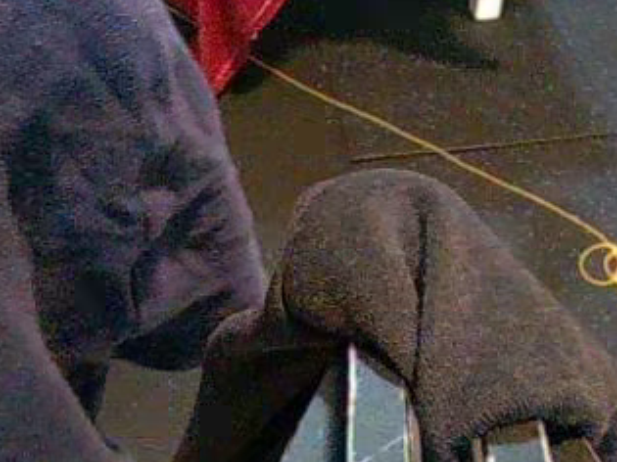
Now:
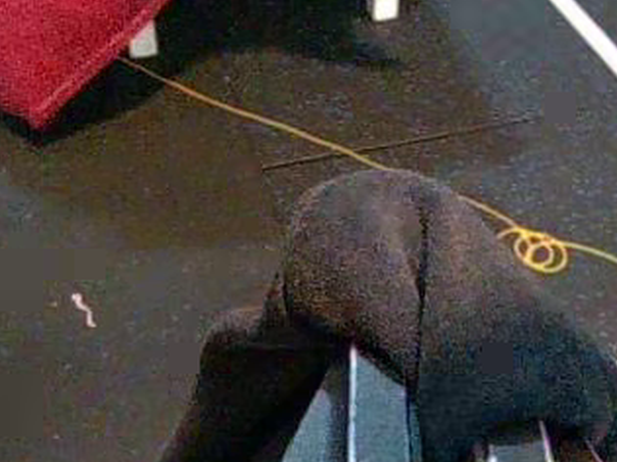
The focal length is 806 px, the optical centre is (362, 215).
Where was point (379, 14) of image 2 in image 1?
[480, 13]
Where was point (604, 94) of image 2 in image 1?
out of view
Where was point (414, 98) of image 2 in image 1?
[511, 102]
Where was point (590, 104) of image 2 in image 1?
out of view
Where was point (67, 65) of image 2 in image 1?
hidden
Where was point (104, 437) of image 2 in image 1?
[181, 413]
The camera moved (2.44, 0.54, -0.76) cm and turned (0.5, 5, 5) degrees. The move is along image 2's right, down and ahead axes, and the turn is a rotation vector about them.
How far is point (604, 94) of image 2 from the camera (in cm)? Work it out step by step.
Same point in image 1: out of view, so can't triangulate
Depth ~ 130.3 cm
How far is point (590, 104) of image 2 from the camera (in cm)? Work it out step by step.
Same point in image 1: out of view, so can't triangulate
Depth ~ 128.6 cm
